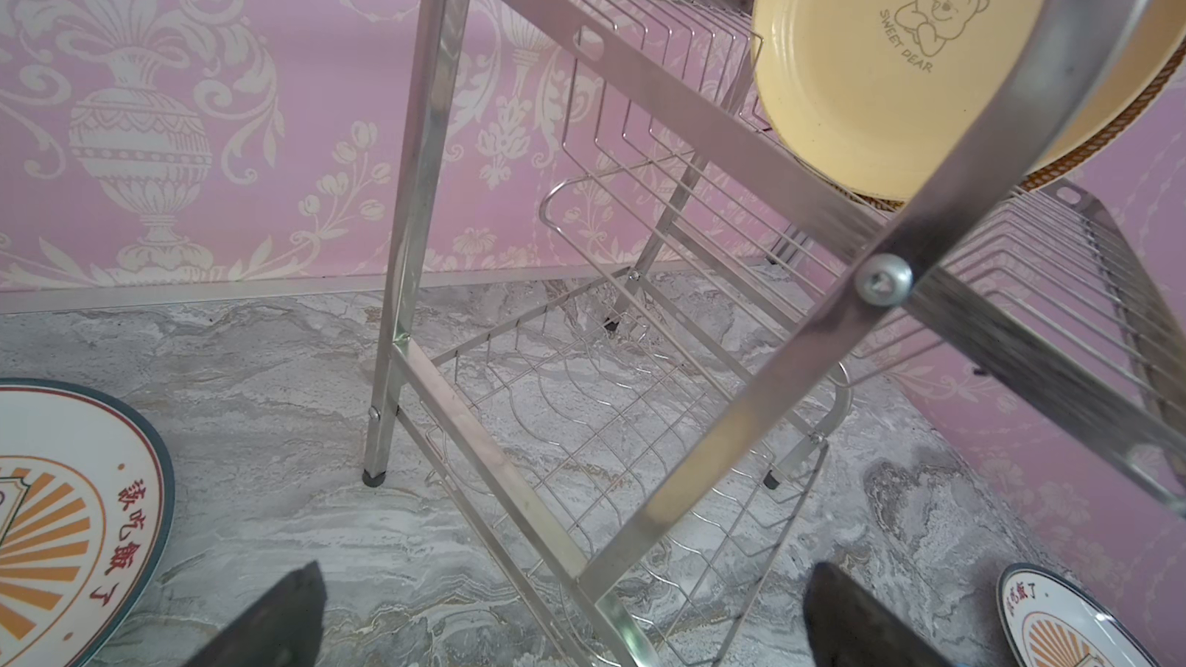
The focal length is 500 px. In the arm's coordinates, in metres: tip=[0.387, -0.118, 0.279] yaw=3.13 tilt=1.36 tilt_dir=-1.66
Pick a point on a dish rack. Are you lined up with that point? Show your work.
Dish rack: pixel (621, 431)
Spot straight below the gripper: below the image
Error right in the image ≈ 0.156 m
Error up in the image ≈ 0.261 m
Image right, in the arm's axes = (cos(yaw), sin(yaw)) = (cos(3.13), sin(3.13)) = (-1.000, 0.012)
Image up, in the arm's axes = (-sin(yaw), cos(yaw)) = (-0.012, -1.000)
Move = error right · image right + error up · image up = 0.156 · (-1.000, 0.012) + 0.261 · (-0.012, -1.000) = (-0.159, -0.259) m
Target = tip + move = (0.387, -0.118) + (-0.159, -0.259) = (0.228, -0.377) m
Distance to move = √((-0.159)² + (-0.259)²) = 0.304 m
Lined up (within 0.02 m)? 0.304 ≥ 0.02, so no
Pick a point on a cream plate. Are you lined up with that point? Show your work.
Cream plate: pixel (17, 476)
Spot straight below the gripper: below the image
Error right in the image ≈ -0.248 m
Error up in the image ≈ 0.123 m
Image right, in the arm's axes = (cos(yaw), sin(yaw)) = (cos(3.13), sin(3.13)) = (-1.000, 0.012)
Image up, in the arm's axes = (-sin(yaw), cos(yaw)) = (-0.012, -1.000)
Move = error right · image right + error up · image up = -0.248 · (-1.000, 0.012) + 0.123 · (-0.012, -1.000) = (0.247, -0.126) m
Target = tip + move = (0.387, -0.118) + (0.247, -0.126) = (0.634, -0.244) m
Distance to move = √(0.247² + (-0.126)²) = 0.277 m
Lined up (within 0.02 m)? 0.277 ≥ 0.02, so no
